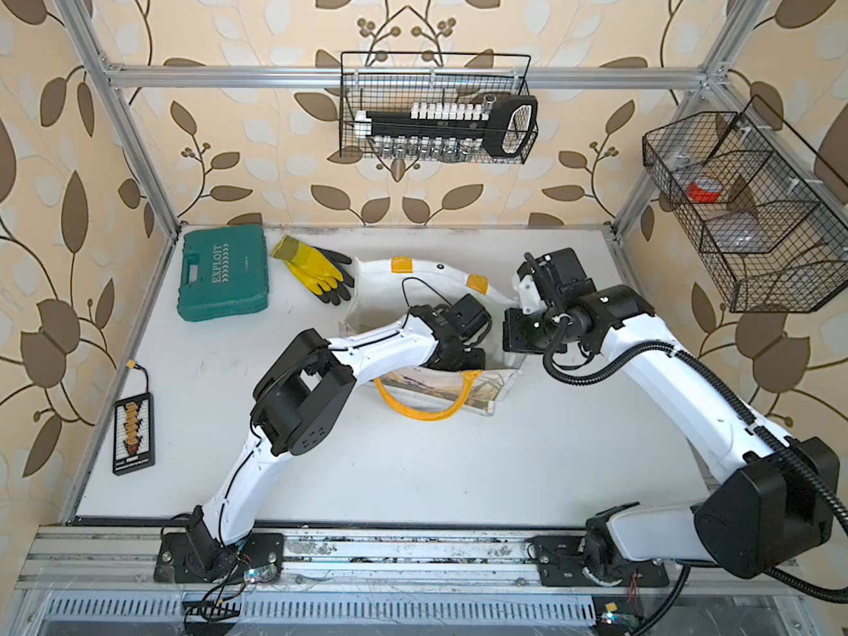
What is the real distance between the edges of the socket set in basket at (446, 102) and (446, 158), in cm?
10.4
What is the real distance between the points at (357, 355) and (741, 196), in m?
0.74
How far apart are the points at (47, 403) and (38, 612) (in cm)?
30.9
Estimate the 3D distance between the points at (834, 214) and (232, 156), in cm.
109.2
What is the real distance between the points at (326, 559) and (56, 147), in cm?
83.7
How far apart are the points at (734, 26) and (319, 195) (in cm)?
88.5
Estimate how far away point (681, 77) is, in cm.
92.2
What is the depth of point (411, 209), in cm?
123.1
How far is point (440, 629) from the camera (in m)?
0.70
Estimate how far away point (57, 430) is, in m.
0.83
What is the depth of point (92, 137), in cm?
93.6
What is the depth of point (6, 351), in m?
0.72
